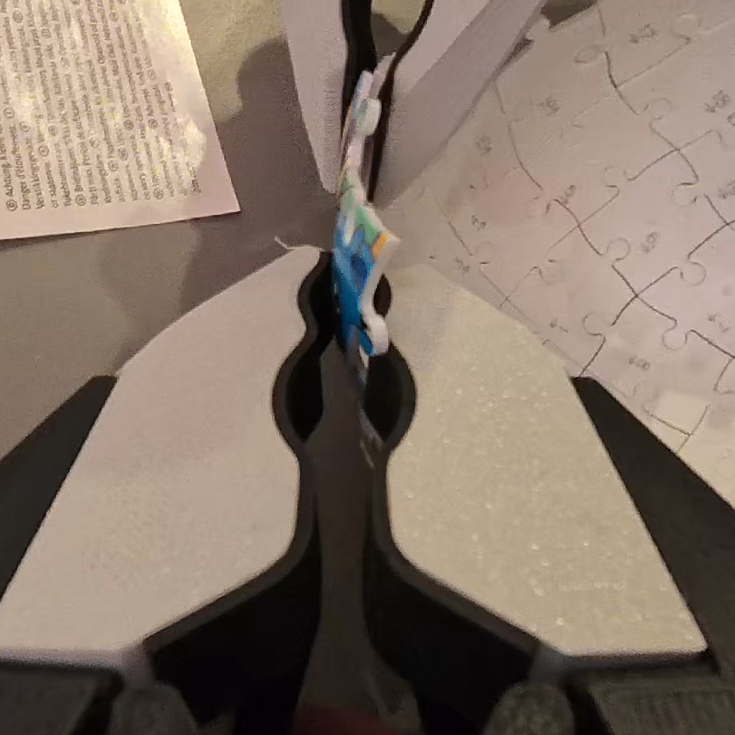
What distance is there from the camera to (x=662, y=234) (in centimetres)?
17.4

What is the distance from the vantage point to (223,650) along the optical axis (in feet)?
0.23

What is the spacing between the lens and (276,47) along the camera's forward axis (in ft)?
0.68

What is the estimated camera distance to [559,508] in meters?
0.08

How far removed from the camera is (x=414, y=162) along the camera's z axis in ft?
0.45

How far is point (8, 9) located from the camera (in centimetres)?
18.5
